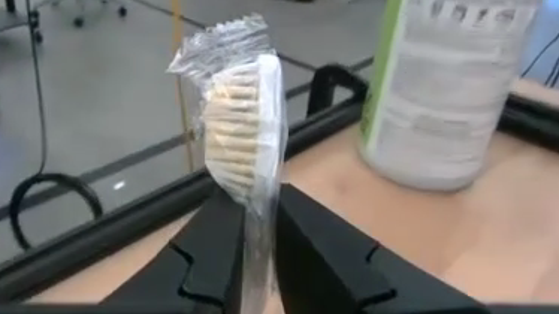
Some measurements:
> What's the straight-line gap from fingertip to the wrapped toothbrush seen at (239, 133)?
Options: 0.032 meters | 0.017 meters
0.017 meters
